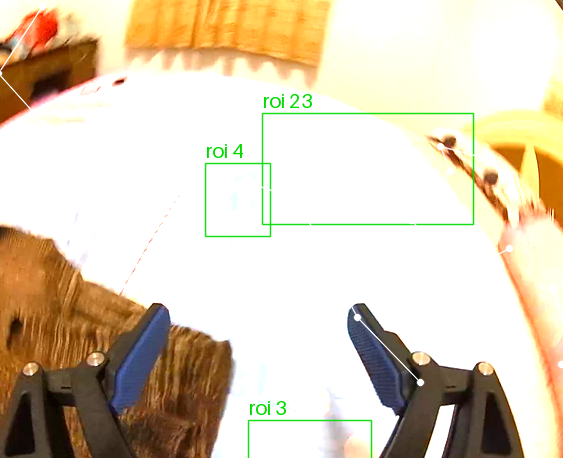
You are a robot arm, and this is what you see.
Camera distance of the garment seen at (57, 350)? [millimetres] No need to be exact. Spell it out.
one hundred five millimetres

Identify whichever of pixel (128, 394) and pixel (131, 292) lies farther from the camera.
pixel (131, 292)

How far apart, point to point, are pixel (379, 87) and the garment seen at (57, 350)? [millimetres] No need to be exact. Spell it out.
two thousand one hundred twenty millimetres

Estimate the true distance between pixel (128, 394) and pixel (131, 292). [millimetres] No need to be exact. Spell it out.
one hundred thirty-four millimetres

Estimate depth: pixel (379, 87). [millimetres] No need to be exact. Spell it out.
one thousand six hundred twenty-nine millimetres

